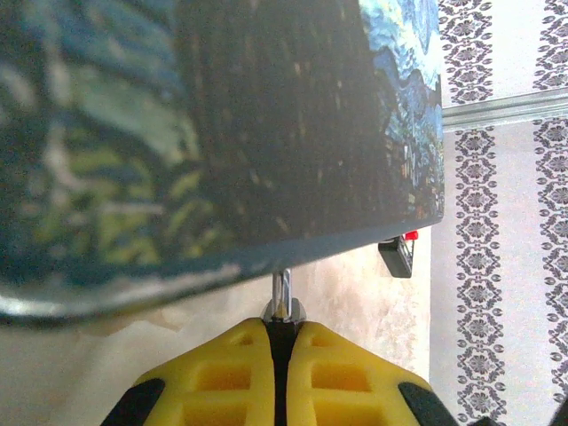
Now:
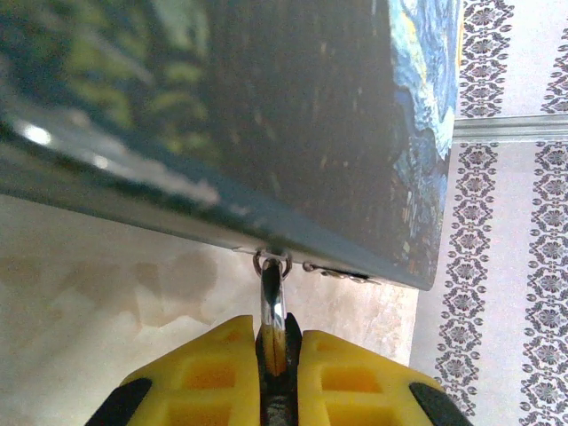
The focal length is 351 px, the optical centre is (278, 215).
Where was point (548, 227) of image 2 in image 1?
[557, 206]
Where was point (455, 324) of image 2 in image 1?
[473, 317]
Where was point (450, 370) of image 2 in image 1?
[474, 367]
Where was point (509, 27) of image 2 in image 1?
[489, 4]
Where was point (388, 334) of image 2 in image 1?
[403, 335]
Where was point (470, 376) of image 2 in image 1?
[496, 371]
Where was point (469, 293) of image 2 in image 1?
[484, 283]
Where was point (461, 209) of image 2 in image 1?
[464, 197]
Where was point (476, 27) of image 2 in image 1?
[455, 9]
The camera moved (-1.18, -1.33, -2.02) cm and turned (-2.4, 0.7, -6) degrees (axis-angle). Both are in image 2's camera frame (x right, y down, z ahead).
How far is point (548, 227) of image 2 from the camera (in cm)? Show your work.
In image 1: (557, 206)
Lens distortion: small
Corrected for the turn = (557, 206) rotated by (2.4, -0.7, 6) degrees = (550, 220)
Shift in y = 220 - 227 = -7 px, too small to triangulate
Depth by eye ≈ 62.9 cm
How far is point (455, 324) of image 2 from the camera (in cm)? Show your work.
In image 1: (473, 317)
Lens distortion: small
Corrected for the turn = (473, 317) rotated by (2.4, -0.7, 6) degrees = (454, 320)
Shift in y = 320 - 324 = -4 px, too small to triangulate
Depth by eye ≈ 64.8 cm
